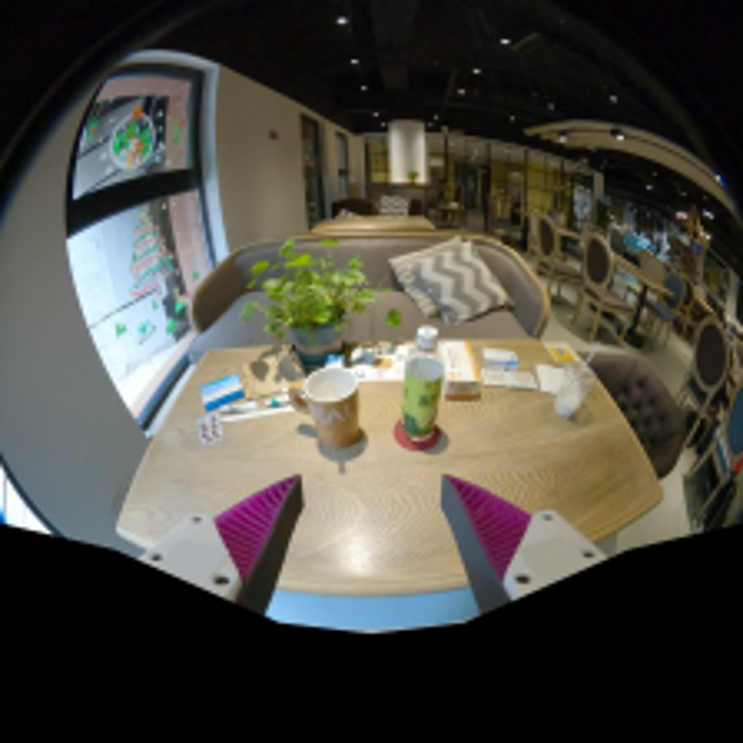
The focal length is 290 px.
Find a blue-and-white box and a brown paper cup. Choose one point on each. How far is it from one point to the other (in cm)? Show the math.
Blue-and-white box: pixel (217, 396), depth ~ 60.0 cm
Brown paper cup: pixel (333, 406), depth ~ 44.4 cm
Gap in the image plane ~ 29.9 cm
Depth gap = 60.0 - 44.4 = 15.6 cm
Total distance = sqrt(gap in the image plane**2 + depth gap**2) = sqrt(29.9**2 + 15.6**2) = 33.7 cm
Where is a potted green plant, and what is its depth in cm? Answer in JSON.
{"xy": [316, 303], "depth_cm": 60.7}
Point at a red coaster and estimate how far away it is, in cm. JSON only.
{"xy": [409, 439], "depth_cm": 53.1}
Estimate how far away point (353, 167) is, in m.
4.947
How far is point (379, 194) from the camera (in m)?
4.014
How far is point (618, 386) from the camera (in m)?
0.827
